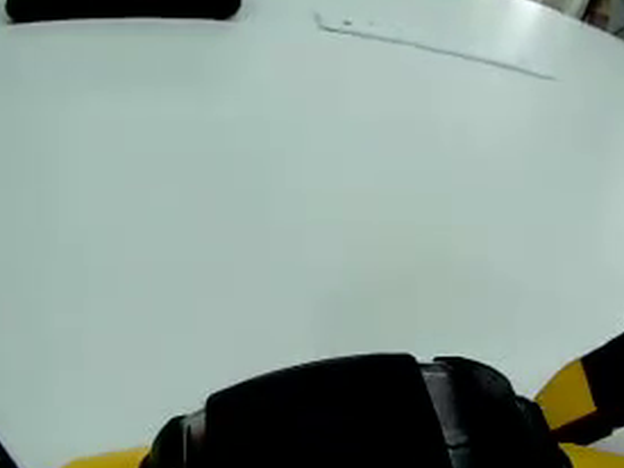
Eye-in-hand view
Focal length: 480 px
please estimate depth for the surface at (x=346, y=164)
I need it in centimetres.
28.1 cm

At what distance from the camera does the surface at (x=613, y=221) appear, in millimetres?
303 mm

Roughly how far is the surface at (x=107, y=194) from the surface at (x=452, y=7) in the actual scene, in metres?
0.664 m

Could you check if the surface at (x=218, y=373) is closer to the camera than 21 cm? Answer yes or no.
yes

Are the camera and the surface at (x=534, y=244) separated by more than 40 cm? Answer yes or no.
no

